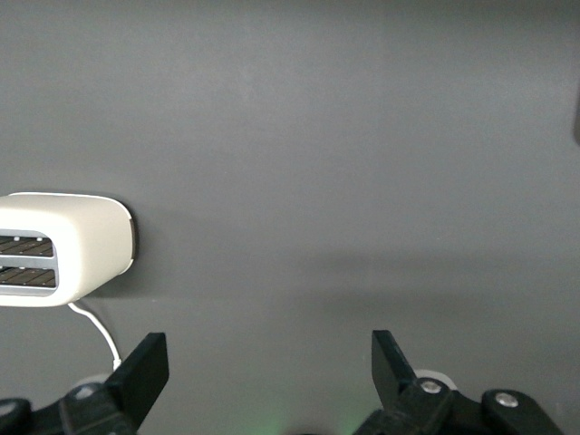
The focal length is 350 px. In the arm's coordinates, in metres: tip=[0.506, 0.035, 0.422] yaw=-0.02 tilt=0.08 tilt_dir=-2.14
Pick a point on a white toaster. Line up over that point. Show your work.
White toaster: pixel (59, 245)
Going straight down, the gripper lands at: (297, 218)
Offset right in the picture ≈ -0.292 m
Offset up in the picture ≈ -0.004 m
Picture right, in the arm's axes = (cos(yaw), sin(yaw)) = (cos(-0.02), sin(-0.02)) = (1.000, -0.020)
Picture up, in the arm's axes = (-sin(yaw), cos(yaw)) = (0.020, 1.000)
Move = offset right × picture right + offset up × picture up = -0.292 × (1.000, -0.020) + (-0.004) × (0.020, 1.000) = (-0.292, 0.002) m
Goal = tip + move = (0.506, 0.035) + (-0.292, 0.002) = (0.214, 0.037) m
Distance to move = √((-0.292)² + 0.002²) = 0.292 m
Lined up to begin with (within 0.02 m)? 0.292 ≥ 0.02, so no
